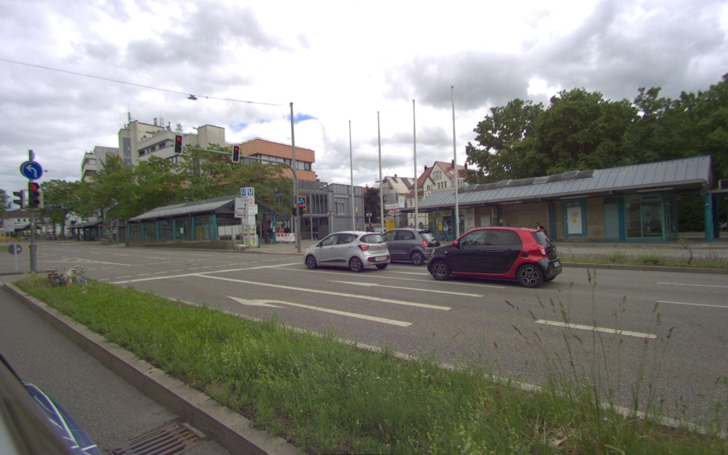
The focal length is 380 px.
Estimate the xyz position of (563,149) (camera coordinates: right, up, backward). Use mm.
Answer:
(25123, 9201, -46378)

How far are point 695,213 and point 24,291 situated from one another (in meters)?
48.0

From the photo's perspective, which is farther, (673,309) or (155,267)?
(155,267)

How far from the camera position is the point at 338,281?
11337mm

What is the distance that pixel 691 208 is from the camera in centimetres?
3581

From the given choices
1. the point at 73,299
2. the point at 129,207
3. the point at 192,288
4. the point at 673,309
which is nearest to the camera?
the point at 673,309

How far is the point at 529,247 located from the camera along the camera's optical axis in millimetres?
9520

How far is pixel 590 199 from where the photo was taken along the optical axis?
967 inches

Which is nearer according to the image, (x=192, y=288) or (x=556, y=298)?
(x=556, y=298)

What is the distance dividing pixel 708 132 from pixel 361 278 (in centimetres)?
4183

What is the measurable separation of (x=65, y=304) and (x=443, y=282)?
28.7 ft

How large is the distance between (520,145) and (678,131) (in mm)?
16006

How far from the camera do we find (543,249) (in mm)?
9351

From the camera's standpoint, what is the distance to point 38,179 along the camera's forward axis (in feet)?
42.7

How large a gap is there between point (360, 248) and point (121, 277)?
867 centimetres

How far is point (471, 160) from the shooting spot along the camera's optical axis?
66852 millimetres

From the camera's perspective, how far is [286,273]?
14.1 metres

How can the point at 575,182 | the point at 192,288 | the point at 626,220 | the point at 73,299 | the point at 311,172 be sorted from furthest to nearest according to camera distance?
the point at 311,172, the point at 575,182, the point at 626,220, the point at 192,288, the point at 73,299

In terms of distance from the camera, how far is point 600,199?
24.2 meters

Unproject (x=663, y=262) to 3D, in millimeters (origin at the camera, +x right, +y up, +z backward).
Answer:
(10158, -1175, -12605)

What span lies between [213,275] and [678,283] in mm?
13984

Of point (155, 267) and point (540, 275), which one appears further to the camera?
point (155, 267)

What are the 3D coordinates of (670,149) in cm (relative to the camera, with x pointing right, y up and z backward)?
(3550, 850, -4304)
